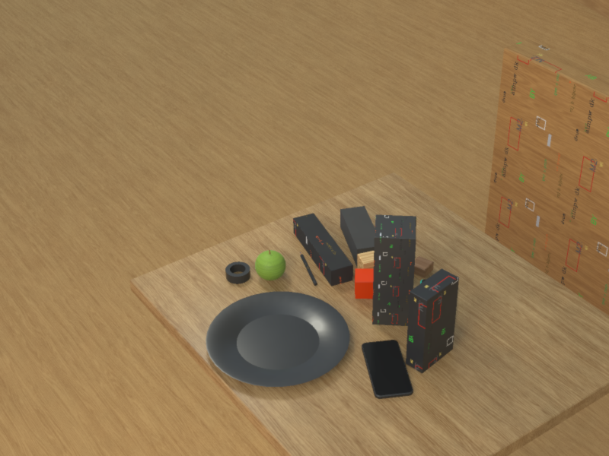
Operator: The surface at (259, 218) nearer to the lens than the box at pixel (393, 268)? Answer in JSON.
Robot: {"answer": false}
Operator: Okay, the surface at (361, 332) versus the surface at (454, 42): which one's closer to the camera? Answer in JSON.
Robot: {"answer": "surface at (361, 332)"}
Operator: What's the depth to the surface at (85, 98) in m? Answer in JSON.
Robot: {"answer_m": 4.43}
